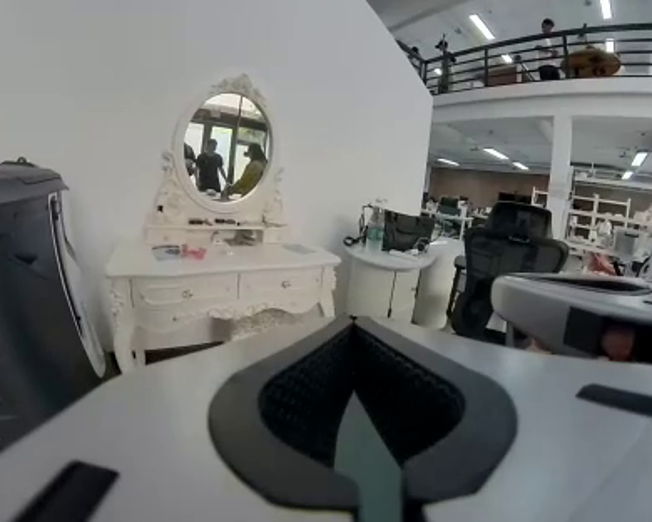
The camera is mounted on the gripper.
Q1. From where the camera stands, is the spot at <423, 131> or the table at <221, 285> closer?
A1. The table at <221, 285> is closer to the camera.

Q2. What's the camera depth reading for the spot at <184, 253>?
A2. That's 3.2 ft.

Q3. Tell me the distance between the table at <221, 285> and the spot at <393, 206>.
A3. I'd say 4.8 ft.

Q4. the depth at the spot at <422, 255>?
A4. Maybe 4.6 ft.

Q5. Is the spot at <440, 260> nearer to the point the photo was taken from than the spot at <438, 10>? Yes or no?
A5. Yes.

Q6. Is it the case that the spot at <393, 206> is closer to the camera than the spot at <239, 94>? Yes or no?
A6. No.

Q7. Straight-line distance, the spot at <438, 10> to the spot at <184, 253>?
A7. approx 18.6 ft

